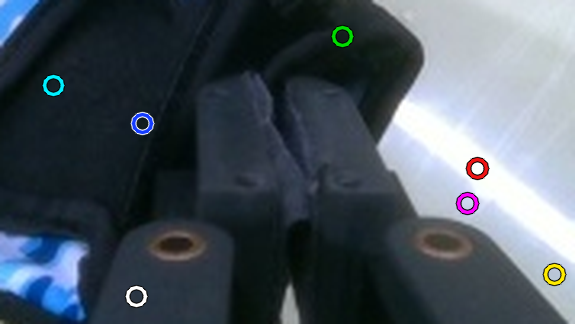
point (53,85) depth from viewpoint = 4.4 inches
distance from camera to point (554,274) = 6.7 inches
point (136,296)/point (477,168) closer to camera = point (136,296)
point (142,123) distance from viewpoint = 4.0 inches
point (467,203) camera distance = 7.1 inches
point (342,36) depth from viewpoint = 4.3 inches
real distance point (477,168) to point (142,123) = 4.2 inches
